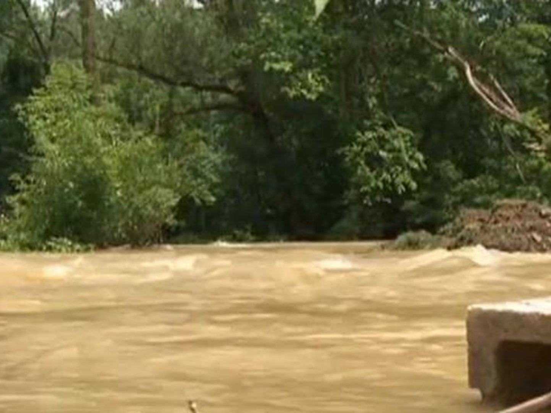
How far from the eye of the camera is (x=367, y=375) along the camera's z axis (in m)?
5.15

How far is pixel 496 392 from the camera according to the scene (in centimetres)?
420

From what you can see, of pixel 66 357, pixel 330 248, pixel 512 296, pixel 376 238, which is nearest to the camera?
pixel 66 357

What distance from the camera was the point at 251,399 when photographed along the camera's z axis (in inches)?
179

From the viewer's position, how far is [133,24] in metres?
23.6

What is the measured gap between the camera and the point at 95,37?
77.5 feet

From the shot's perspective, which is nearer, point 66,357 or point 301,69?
point 66,357

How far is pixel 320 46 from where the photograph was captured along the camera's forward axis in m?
21.0

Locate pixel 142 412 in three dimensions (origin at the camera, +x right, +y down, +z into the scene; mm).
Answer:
(-435, 675, 4232)

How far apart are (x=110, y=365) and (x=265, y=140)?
1713 centimetres

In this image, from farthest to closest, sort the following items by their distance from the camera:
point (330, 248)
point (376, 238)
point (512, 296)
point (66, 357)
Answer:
point (376, 238), point (330, 248), point (512, 296), point (66, 357)

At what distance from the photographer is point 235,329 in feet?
23.5

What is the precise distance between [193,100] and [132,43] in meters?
1.55

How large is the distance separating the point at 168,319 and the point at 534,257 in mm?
5537

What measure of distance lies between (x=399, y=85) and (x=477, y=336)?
17158 mm

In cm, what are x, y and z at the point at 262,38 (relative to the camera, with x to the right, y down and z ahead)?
(-22, -277, 2126)

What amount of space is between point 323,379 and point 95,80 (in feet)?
52.8

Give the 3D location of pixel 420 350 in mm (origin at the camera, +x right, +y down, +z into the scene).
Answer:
(670, 666, 5991)

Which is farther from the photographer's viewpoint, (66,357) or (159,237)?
(159,237)

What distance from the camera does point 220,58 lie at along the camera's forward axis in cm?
2271

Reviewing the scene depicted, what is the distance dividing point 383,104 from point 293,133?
197 centimetres

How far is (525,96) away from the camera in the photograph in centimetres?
2148

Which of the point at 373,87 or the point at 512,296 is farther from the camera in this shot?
the point at 373,87
